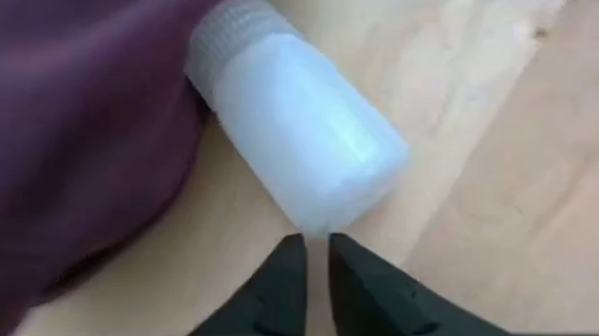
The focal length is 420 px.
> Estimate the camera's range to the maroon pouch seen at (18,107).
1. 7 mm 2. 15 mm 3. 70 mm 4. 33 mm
3. 70 mm
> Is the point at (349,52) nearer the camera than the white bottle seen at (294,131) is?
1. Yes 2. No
2. No
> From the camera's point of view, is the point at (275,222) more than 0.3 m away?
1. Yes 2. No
2. No
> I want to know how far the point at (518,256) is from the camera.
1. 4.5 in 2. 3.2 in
1. 4.5 in
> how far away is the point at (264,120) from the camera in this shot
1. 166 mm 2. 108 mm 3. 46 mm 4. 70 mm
2. 108 mm
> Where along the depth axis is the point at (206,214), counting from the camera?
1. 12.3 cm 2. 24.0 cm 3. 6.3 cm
1. 12.3 cm
